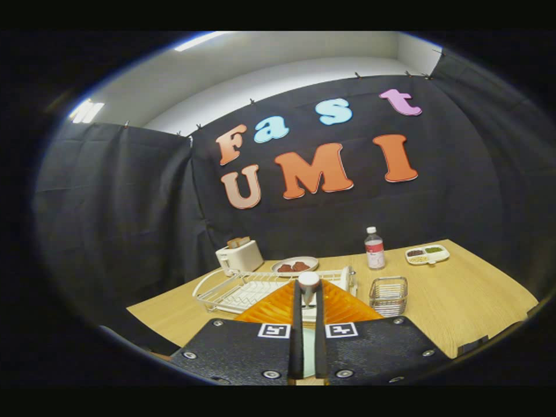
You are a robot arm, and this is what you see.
- What's the distance from my viewpoint to pixel [238, 302] in centimetres? Number only.
= 53.5
- What's the range from the camera to the orange plate at pixel [274, 307] in centimetres? Number only.
= 9.7
- Estimate the distance from the camera to pixel [370, 185]. I need it in centimetres. Number only.
= 79.1
- What is the depth value of pixel [335, 155] in centimetres? Number only.
= 86.6
- Please report the distance between the lens and pixel [359, 81]. I need it in centimetres. Number only.
= 76.9
- How far away does pixel [424, 317] sit from the point where this was shot in centimetres? Number only.
= 24.5
